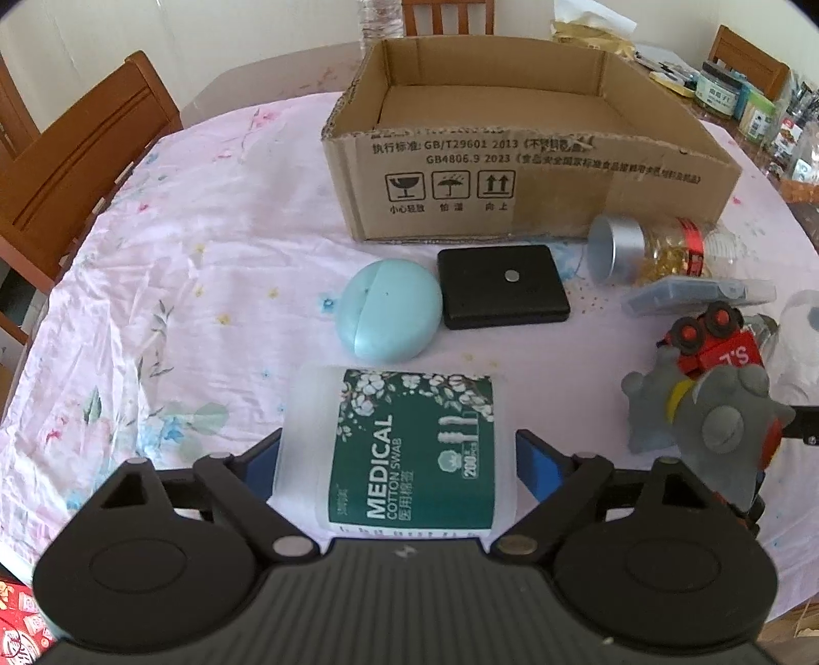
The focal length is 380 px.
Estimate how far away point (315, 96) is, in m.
0.36
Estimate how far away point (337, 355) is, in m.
0.19
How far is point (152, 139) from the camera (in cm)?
43.8
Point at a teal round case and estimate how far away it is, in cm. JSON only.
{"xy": [392, 306], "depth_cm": 17.9}
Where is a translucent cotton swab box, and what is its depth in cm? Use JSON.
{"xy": [410, 450], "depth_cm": 12.1}
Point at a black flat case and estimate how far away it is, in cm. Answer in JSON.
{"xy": [504, 283], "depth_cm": 19.7}
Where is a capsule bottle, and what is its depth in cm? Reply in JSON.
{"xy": [661, 245], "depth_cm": 16.6}
